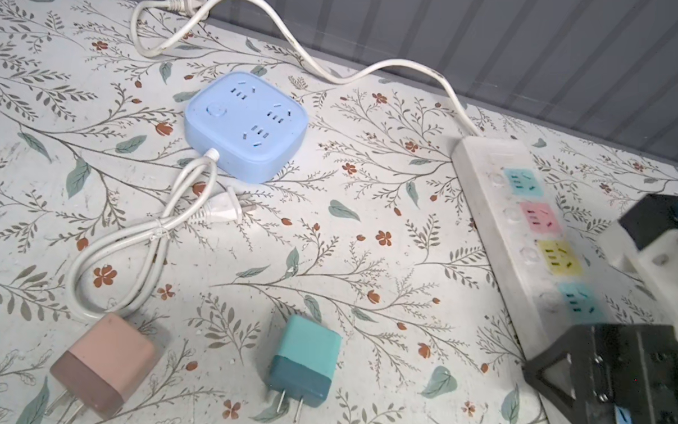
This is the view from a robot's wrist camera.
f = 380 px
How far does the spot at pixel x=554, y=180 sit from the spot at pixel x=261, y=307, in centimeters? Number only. 39.1
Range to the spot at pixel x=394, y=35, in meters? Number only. 0.524
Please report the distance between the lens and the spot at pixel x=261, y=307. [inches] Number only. 11.1
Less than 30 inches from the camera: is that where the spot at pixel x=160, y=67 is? Yep.
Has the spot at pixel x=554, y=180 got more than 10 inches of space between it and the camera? Yep.
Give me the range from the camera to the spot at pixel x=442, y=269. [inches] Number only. 14.2
